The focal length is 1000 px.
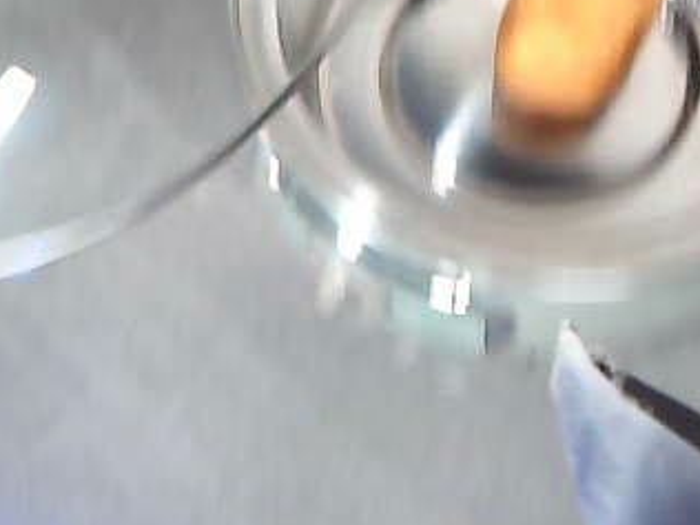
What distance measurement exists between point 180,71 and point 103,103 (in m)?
0.044

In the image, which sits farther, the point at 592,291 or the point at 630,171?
the point at 630,171

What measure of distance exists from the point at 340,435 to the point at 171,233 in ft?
0.415

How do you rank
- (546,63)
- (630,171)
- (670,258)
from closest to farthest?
(670,258) < (546,63) < (630,171)

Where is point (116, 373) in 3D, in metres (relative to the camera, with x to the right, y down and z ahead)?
(-0.111, 0.053, 0.474)

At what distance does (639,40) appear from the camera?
1.313 ft

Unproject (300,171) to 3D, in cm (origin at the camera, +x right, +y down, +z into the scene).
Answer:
(-1.8, -3.3, 35.7)

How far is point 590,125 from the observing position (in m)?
0.458

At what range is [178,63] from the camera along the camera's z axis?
0.510m

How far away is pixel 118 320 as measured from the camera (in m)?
0.481

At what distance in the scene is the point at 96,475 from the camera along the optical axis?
0.464 meters

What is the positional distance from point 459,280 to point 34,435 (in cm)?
23.7

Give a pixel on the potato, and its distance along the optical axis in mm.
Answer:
(583,16), 388 mm

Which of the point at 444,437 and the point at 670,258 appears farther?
the point at 444,437

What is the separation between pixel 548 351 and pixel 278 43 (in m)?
0.174

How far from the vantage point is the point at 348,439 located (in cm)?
45.9

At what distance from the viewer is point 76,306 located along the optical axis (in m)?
0.484

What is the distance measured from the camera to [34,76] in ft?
1.693
